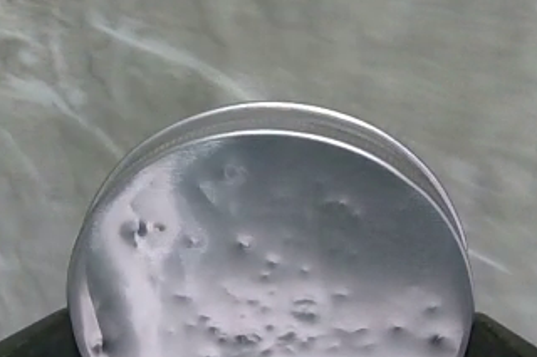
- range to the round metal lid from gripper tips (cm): 1.8
